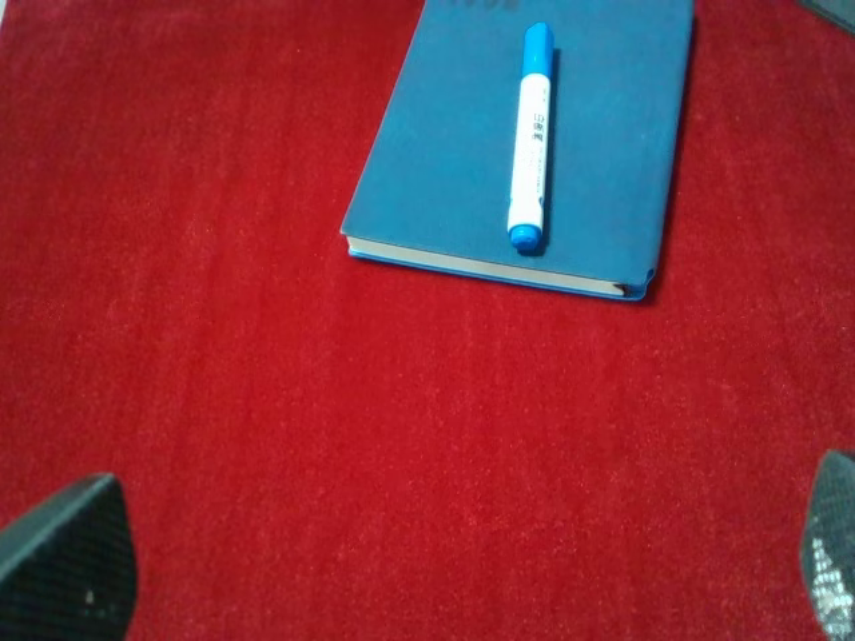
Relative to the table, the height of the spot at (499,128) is 0.017 m.
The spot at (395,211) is 0.018 m above the table.
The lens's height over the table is 0.342 m.
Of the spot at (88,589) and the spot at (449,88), the spot at (449,88) is lower.
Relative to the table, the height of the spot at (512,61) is 0.018 m.
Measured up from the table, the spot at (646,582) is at 0.000 m.
